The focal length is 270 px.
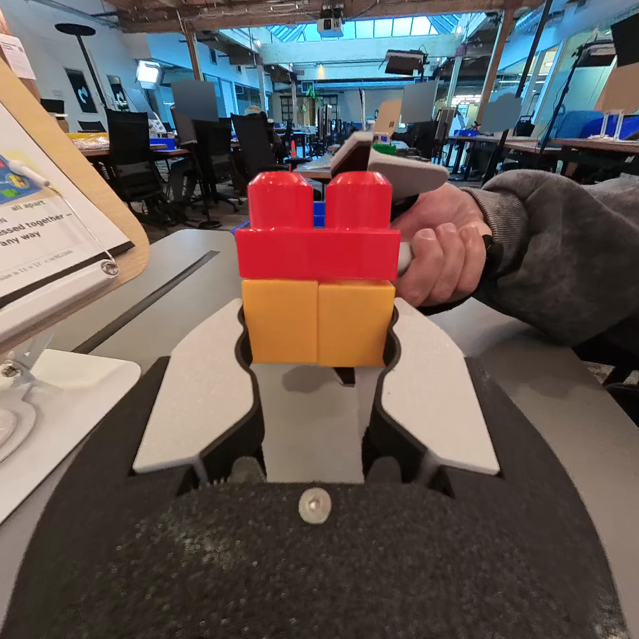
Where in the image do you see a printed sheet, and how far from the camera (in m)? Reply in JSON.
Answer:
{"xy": [52, 221], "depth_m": 0.203}

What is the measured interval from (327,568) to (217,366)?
6.0cm

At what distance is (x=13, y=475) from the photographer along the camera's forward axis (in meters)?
0.21

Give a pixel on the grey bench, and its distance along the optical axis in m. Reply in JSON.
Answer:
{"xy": [179, 273], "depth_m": 0.503}

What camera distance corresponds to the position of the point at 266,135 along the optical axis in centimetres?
212.7

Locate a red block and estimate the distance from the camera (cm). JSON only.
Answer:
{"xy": [317, 254], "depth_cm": 10.4}

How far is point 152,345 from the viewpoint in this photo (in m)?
0.34

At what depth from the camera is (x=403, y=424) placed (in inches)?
2.65

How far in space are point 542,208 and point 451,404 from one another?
253 mm

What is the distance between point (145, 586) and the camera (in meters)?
0.04

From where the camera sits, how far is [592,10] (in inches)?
159.62

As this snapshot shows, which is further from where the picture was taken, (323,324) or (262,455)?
(262,455)

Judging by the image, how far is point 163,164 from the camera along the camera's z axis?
14.345 ft

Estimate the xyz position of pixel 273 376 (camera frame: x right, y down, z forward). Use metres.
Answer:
(-0.050, 0.062, 0.295)

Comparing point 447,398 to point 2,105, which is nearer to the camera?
point 447,398

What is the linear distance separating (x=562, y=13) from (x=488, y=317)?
7948mm

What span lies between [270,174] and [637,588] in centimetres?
30.4

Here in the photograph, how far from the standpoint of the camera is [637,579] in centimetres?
16.2

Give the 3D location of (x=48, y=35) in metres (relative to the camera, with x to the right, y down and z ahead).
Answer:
(-4.226, -4.439, 4.184)
